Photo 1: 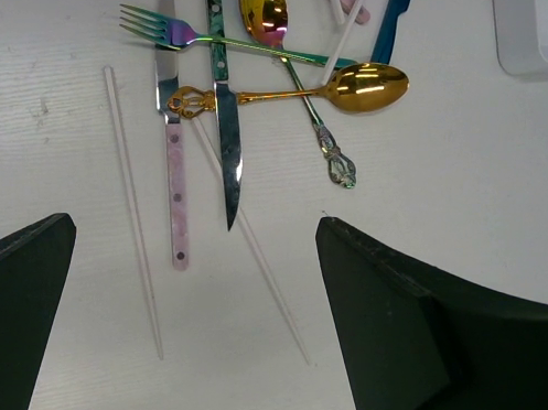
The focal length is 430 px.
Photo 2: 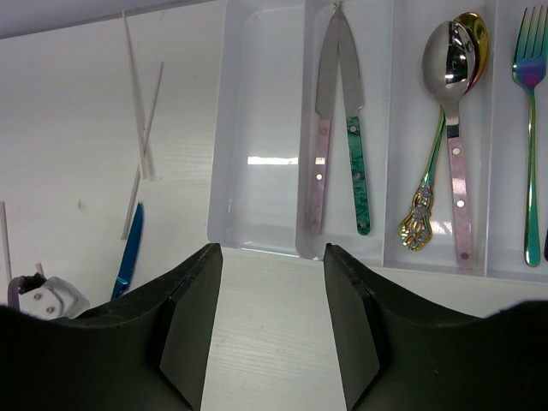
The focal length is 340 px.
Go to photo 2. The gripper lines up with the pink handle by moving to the right.
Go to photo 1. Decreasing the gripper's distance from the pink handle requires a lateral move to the left.
